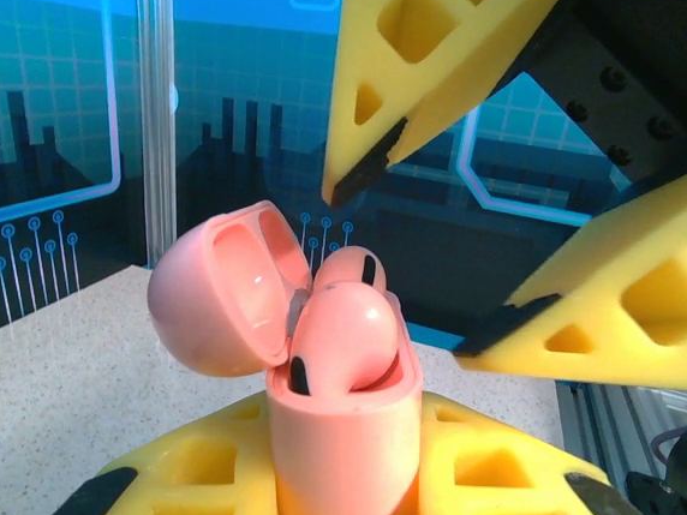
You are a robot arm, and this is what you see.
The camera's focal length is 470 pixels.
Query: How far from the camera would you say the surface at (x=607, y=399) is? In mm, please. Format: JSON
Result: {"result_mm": 601}
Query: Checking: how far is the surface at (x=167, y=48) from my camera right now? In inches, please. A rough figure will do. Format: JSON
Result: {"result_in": 29}
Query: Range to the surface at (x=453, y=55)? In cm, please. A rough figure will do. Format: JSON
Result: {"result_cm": 7}
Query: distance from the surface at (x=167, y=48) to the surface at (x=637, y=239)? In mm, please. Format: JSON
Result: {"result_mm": 801}
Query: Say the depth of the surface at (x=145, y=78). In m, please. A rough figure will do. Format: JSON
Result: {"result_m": 0.74}
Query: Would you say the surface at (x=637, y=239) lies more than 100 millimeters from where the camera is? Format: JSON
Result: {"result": false}
